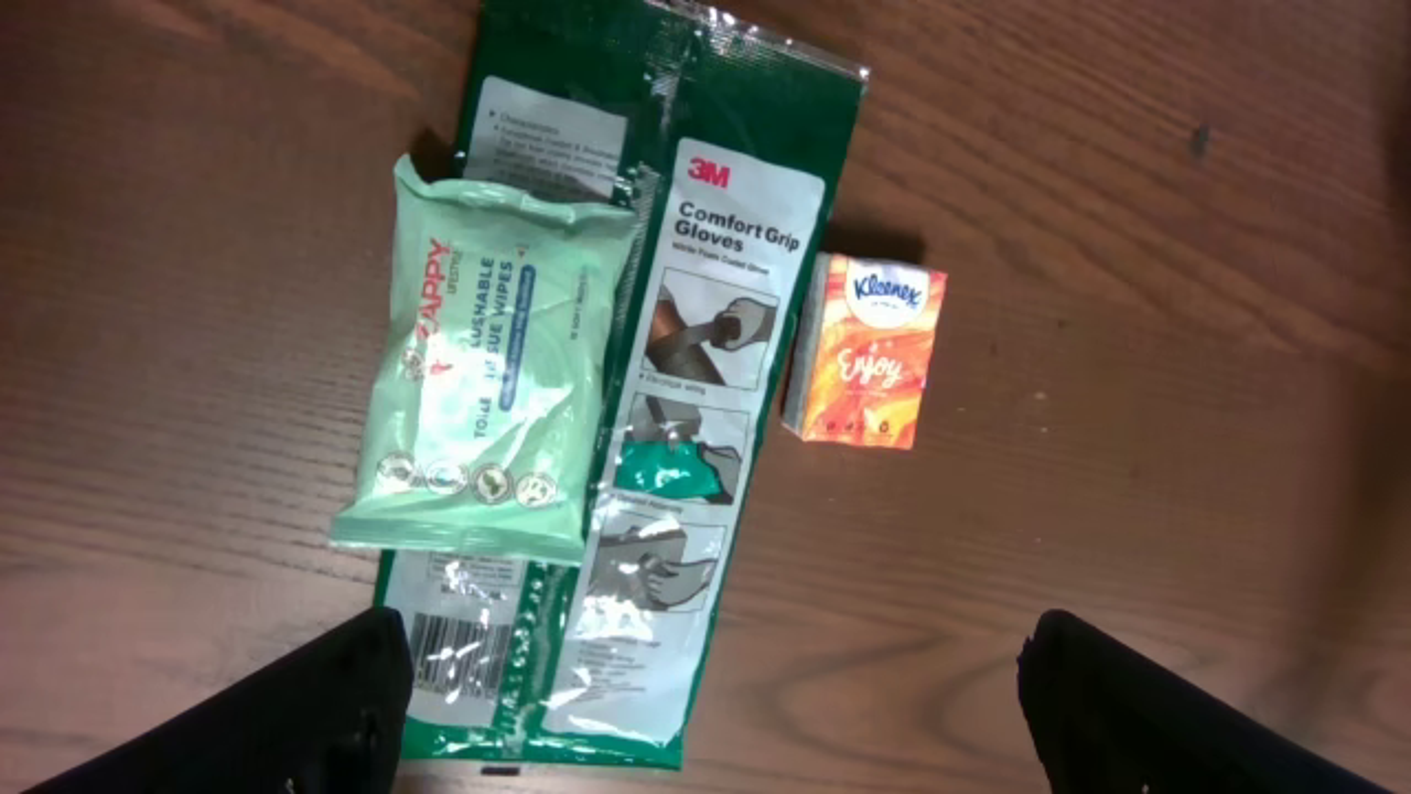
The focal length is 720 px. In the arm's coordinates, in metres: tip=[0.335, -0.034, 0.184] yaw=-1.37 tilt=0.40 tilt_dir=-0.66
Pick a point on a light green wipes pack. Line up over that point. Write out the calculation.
Light green wipes pack: pixel (508, 261)
Spot straight below the gripper: (568, 407)
Error right in the picture ≈ -0.019 m
Error up in the picture ≈ 0.049 m
Picture right, in the arm's axes = (cos(yaw), sin(yaw)) = (cos(-1.37), sin(-1.37)) = (0.199, -0.980)
Picture up, in the arm's axes = (-sin(yaw), cos(yaw)) = (0.980, 0.199)
Move = error right × picture right + error up × picture up = -0.019 × (0.199, -0.980) + 0.049 × (0.980, 0.199) = (0.044, 0.028) m
New position = tip + move = (0.335, -0.034) + (0.044, 0.028) = (0.379, -0.006) m
Length of the move = √(0.044² + 0.028²) = 0.052 m
Lined up before moving (within 0.02 m)? 0.052 ≥ 0.02, so no
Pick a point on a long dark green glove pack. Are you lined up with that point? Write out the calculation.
Long dark green glove pack: pixel (649, 109)
Spot straight below the gripper: (568, 407)
Error right in the picture ≈ 0.032 m
Error up in the picture ≈ 0.102 m
Picture right, in the arm's axes = (cos(yaw), sin(yaw)) = (cos(-1.37), sin(-1.37)) = (0.199, -0.980)
Picture up, in the arm's axes = (-sin(yaw), cos(yaw)) = (0.980, 0.199)
Move = error right × picture right + error up × picture up = 0.032 × (0.199, -0.980) + 0.102 × (0.980, 0.199) = (0.106, -0.011) m
New position = tip + move = (0.335, -0.034) + (0.106, -0.011) = (0.441, -0.045) m
Length of the move = √(0.106² + (-0.011)²) = 0.107 m
Lined up (within 0.02 m)? 0.107 ≥ 0.02, so no
